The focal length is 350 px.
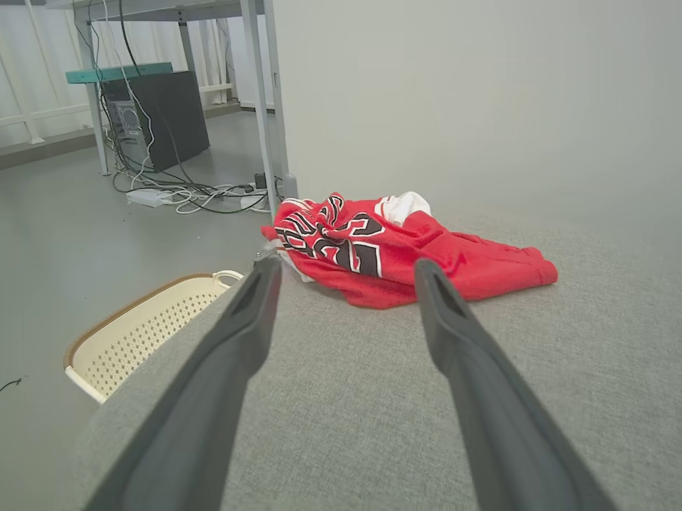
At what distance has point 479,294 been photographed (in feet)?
0.926

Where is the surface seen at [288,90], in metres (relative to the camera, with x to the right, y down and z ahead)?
(-0.134, -0.419, 0.879)

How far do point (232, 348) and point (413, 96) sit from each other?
0.768 metres

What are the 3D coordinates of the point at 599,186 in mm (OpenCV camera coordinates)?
(493, -132, 630)

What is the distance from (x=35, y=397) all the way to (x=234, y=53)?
342.6 cm

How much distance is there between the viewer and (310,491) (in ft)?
0.609

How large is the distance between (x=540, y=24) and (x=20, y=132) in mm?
2926

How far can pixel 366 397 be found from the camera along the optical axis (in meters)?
0.226

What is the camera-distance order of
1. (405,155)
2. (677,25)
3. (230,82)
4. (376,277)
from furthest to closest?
(230,82) → (405,155) → (677,25) → (376,277)

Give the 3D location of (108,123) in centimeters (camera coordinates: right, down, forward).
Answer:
(-116.6, -66.4, 174.8)

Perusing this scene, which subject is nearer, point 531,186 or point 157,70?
point 531,186

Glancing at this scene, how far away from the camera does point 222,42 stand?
3.282 metres

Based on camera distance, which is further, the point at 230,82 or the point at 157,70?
the point at 230,82

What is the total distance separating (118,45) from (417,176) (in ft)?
9.083

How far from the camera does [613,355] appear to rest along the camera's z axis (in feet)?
0.752

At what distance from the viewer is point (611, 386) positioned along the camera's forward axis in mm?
210

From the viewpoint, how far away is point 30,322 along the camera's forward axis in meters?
0.903

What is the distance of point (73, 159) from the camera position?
2.241 metres

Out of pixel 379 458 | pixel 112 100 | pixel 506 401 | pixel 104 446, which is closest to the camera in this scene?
pixel 506 401

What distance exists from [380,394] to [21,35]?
3.001 meters

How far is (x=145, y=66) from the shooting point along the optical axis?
166.3 centimetres

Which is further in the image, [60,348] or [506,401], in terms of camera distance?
[60,348]

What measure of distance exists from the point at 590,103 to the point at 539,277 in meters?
0.491
